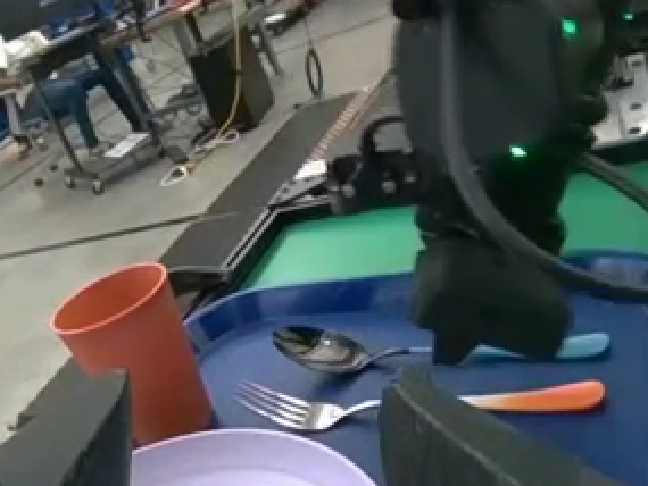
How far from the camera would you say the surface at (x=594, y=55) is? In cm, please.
29.0 centimeters
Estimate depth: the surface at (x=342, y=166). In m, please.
0.375 meters
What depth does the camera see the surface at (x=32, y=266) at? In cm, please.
367.0 centimeters
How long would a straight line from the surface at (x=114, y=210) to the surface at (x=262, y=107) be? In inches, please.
43.8 inches
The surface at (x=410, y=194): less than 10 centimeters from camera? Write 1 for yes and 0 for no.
0
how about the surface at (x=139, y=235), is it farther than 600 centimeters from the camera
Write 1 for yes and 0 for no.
0
